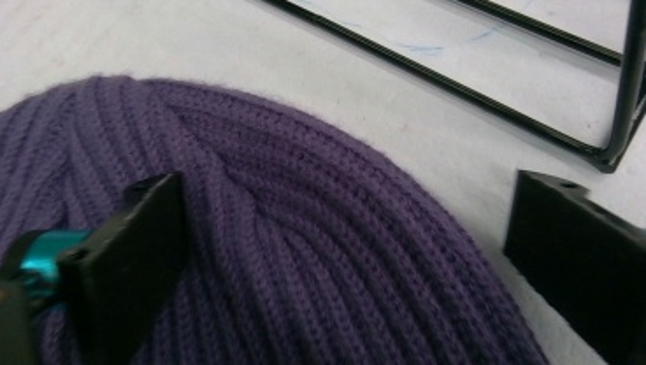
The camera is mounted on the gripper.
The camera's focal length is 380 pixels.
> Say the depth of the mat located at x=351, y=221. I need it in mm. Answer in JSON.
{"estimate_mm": 90}
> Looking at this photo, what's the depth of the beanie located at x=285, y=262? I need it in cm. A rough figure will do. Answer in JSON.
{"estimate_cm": 9}
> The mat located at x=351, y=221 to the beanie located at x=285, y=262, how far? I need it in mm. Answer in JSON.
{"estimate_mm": 18}
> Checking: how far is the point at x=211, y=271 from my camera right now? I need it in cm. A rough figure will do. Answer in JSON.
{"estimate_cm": 8}
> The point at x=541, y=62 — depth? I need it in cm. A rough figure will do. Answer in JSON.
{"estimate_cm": 12}
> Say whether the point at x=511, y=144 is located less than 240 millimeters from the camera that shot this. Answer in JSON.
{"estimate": true}
